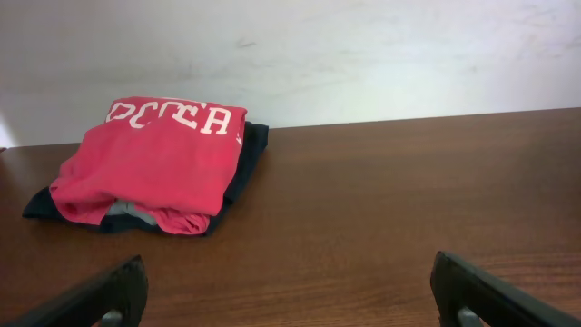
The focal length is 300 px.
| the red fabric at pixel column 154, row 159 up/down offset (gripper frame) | Down: 74 mm. |
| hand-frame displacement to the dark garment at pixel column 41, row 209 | Left: 333 mm, down: 153 mm, forward: 251 mm. |
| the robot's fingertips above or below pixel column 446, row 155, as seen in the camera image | Below. |
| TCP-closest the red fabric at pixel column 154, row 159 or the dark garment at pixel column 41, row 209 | The red fabric. |
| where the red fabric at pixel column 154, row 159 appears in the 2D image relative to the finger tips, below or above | Above. |
